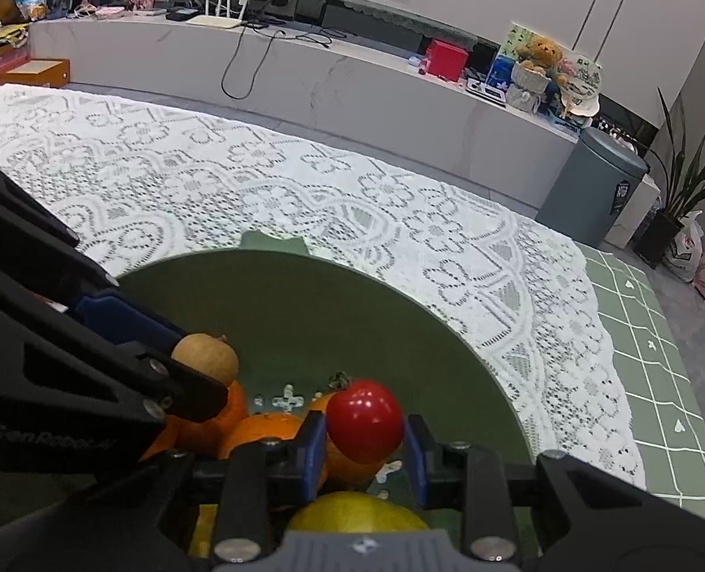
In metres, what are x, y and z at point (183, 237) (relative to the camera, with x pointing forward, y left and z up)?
(0.310, 0.127, 0.038)

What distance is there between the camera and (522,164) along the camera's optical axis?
1409 millimetres

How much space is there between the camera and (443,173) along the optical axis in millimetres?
1489

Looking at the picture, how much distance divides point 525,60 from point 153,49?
4.550 ft

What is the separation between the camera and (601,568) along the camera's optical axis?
0.042 meters

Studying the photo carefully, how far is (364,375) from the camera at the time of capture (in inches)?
8.10

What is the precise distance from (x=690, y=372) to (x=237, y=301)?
56.59 inches

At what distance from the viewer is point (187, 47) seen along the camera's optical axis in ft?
4.451

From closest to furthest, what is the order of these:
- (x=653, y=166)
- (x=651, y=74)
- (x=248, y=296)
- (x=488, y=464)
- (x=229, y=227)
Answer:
(x=488, y=464)
(x=248, y=296)
(x=229, y=227)
(x=651, y=74)
(x=653, y=166)

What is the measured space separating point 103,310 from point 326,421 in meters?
0.090

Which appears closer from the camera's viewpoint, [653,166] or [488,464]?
[488,464]

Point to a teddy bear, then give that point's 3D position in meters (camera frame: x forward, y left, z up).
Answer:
(539, 57), at (1.315, -0.661, 0.846)

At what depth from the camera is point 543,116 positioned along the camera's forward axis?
1.397 metres

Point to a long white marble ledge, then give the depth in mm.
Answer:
(350, 76), 1352 mm

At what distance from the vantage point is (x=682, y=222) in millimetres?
1400

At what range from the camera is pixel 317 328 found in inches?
8.10

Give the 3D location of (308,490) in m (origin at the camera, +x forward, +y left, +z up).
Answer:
(0.094, 0.011, -0.048)

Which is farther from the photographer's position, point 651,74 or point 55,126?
point 651,74

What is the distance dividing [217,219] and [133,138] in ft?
0.595
